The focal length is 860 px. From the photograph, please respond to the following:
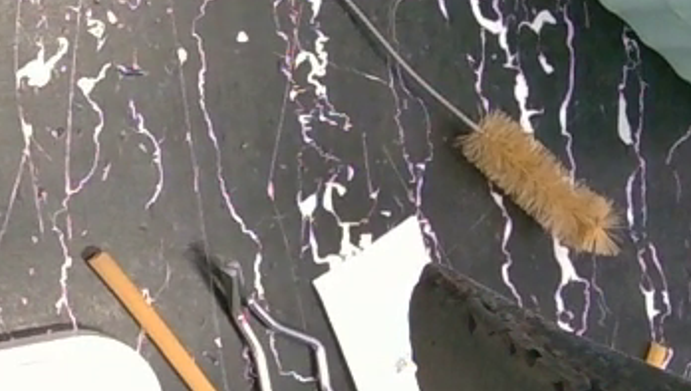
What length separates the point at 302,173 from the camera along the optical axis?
13.84 inches

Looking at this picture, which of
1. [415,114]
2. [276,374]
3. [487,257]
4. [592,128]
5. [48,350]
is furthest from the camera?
[592,128]

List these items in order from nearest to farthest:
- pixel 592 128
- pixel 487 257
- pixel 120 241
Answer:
pixel 120 241, pixel 487 257, pixel 592 128

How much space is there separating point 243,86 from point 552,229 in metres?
0.172

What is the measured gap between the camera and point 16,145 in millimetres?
278

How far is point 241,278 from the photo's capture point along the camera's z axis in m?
0.333

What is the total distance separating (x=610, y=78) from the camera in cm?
45.9

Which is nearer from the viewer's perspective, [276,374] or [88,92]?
[88,92]

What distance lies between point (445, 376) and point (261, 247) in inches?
8.38

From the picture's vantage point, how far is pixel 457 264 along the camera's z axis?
409 mm

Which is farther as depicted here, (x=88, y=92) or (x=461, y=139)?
(x=461, y=139)

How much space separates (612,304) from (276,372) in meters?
0.204

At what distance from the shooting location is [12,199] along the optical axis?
27.9 cm

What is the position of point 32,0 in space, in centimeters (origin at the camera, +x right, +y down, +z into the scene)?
(-10.5, -6.6, 27.6)

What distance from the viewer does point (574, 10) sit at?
43.9 cm

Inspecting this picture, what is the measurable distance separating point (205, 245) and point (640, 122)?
256 mm

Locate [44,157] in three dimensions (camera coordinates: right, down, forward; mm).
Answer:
(-104, -13, 284)

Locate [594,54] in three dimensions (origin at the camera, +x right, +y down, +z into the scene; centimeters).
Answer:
(11.8, -6.9, 45.0)

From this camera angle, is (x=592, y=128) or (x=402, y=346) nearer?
(x=402, y=346)

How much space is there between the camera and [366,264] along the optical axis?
14.76 inches

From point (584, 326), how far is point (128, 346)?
0.837ft

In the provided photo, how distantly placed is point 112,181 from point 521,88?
0.681 feet

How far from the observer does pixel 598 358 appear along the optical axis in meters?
0.107
